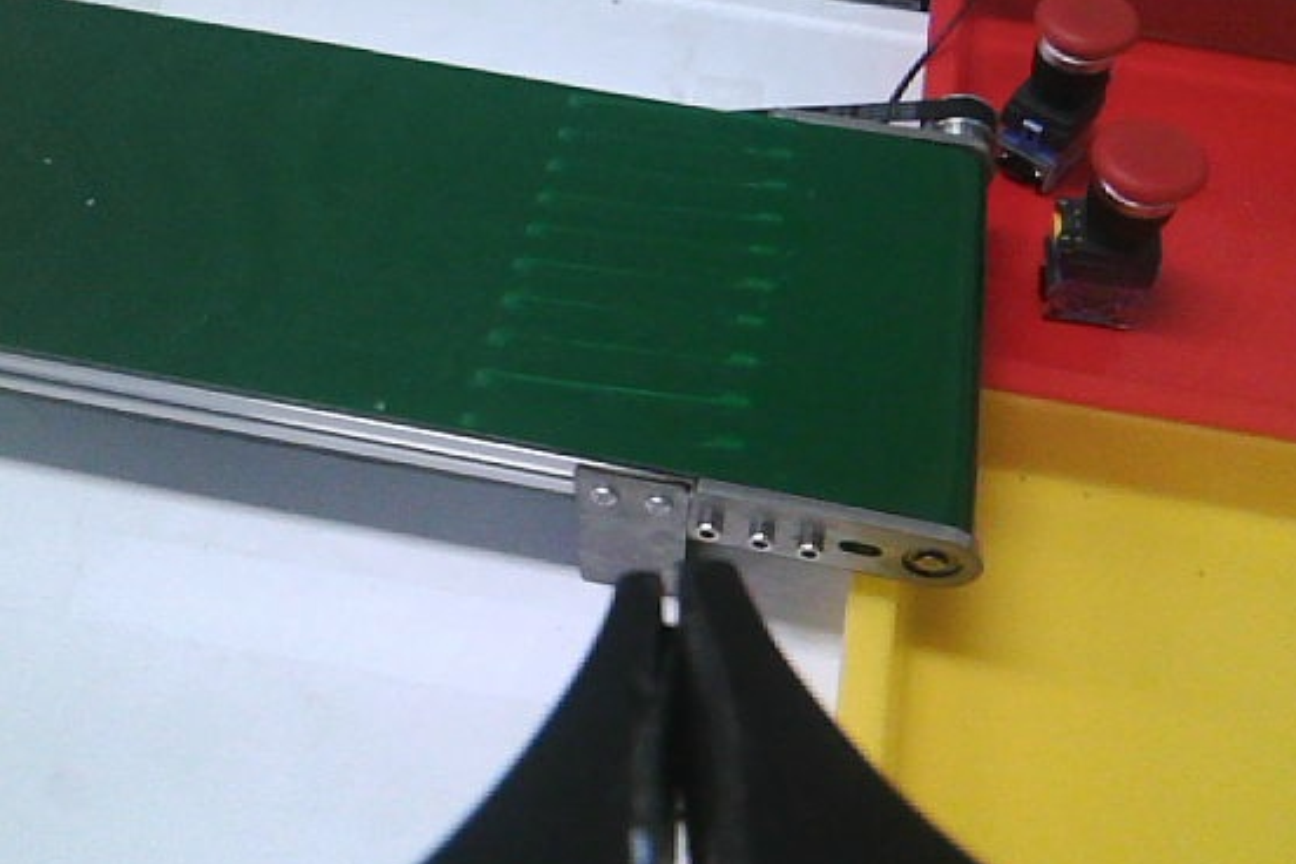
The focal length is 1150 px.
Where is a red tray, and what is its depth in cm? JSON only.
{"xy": [1287, 322], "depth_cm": 44.8}
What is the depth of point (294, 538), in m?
0.382
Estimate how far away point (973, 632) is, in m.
0.368
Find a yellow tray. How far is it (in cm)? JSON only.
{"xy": [1161, 717], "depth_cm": 35.5}
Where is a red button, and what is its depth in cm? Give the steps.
Pixel: (1088, 24)
Edge pixels: (1036, 23), (1137, 23)
Size in the image = 1137 - 1036 = 101 px
Actual size ≈ 3.6 cm
Distance = focal length · actual size / size in the image = 1150 · 3.6 / 101 = 41.0 cm
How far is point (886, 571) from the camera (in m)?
0.326
